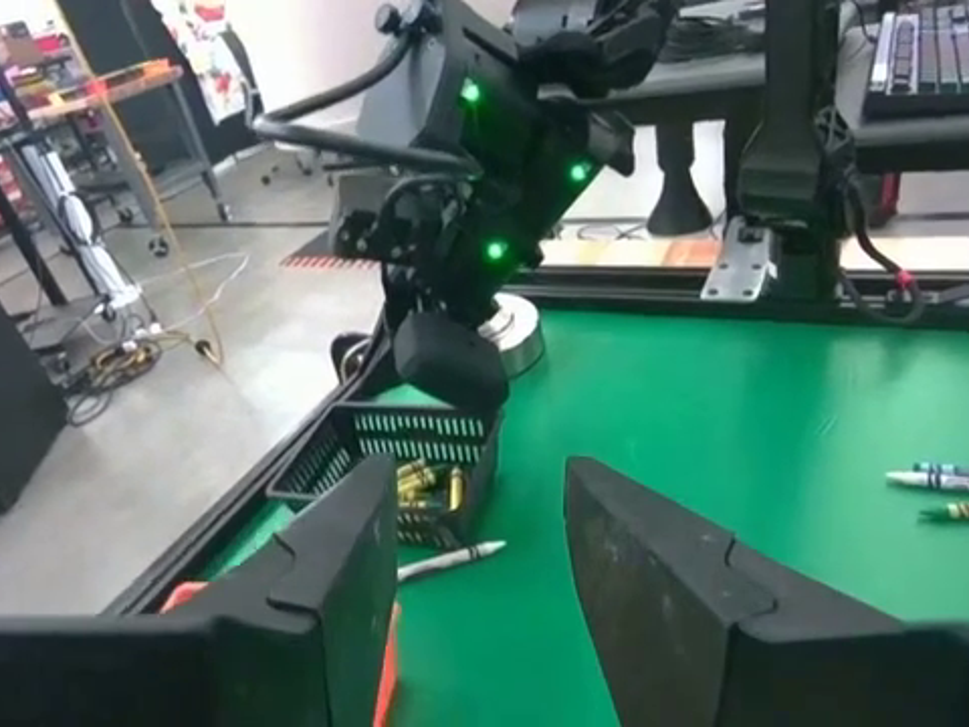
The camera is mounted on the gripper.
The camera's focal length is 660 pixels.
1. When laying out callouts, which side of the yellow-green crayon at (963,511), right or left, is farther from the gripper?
right
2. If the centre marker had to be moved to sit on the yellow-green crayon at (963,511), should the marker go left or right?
right
